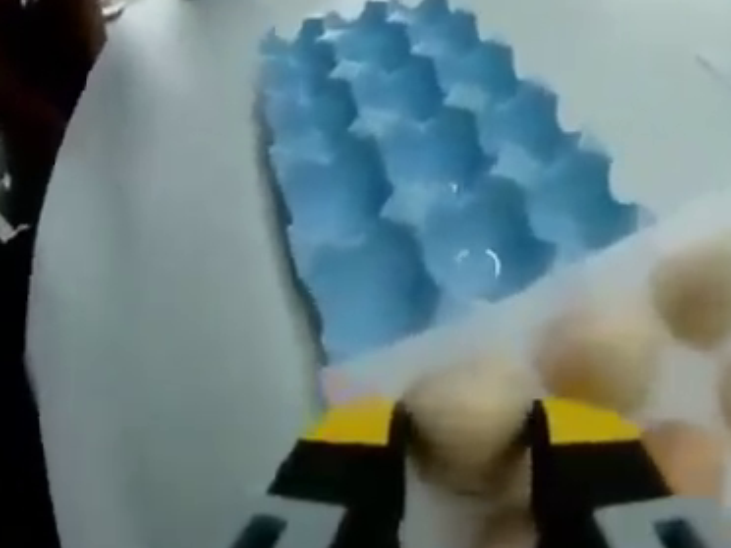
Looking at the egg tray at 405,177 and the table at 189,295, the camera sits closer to the egg tray.
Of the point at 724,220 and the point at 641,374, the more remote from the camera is the point at 724,220.
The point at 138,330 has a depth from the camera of 7.8 in.
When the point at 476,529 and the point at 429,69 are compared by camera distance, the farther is the point at 429,69.
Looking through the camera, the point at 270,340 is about 7.2 in away.
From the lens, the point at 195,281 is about 8.1 in away.
